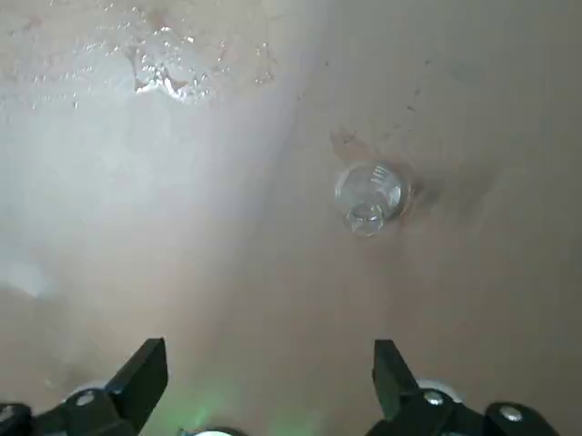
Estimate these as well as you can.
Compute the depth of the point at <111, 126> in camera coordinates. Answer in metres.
0.538m

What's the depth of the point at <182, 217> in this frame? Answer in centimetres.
55.3cm

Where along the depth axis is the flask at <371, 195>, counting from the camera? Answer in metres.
0.480m

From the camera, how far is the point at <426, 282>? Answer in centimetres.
49.6cm

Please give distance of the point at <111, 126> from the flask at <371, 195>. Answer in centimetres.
40.5cm

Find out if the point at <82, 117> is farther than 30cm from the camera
yes

